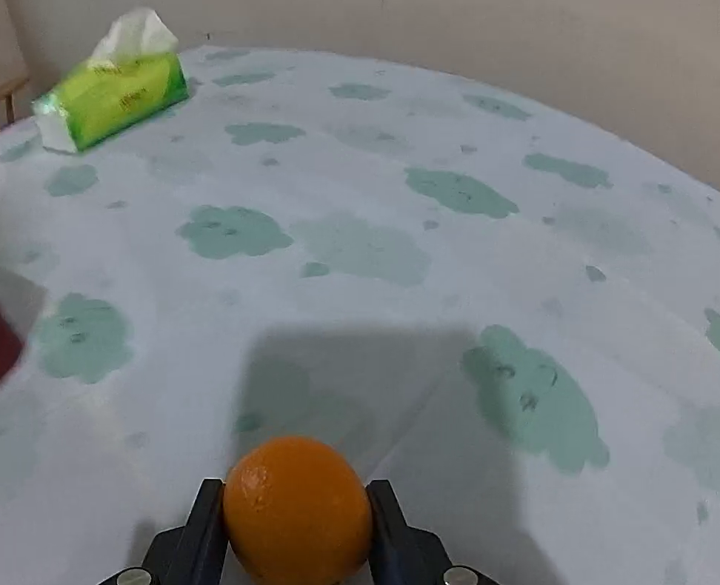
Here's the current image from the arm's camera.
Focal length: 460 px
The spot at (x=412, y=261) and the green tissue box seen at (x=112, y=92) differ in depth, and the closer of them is the spot at (x=412, y=261).
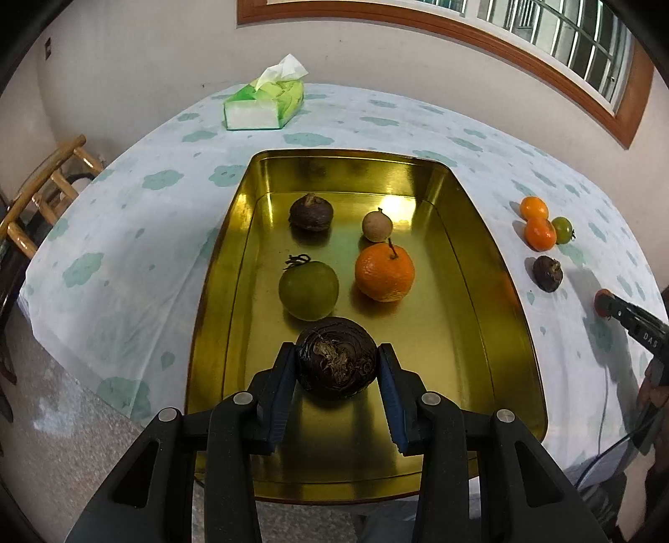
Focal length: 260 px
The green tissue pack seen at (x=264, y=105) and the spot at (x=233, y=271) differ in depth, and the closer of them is the spot at (x=233, y=271).
